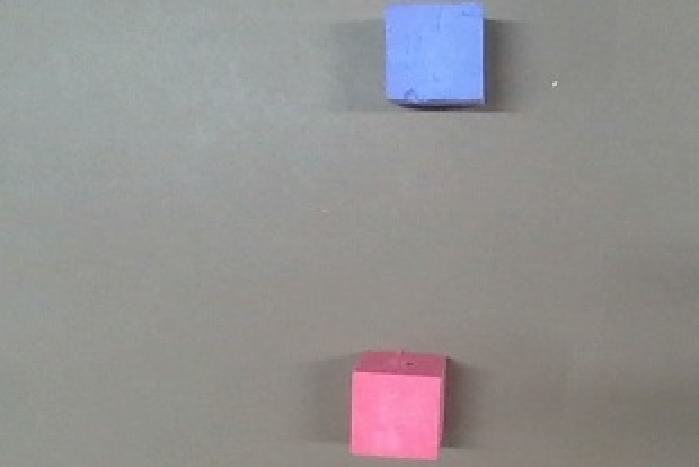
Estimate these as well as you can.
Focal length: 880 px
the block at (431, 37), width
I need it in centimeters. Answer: 6
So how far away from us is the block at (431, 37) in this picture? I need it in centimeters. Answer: 54
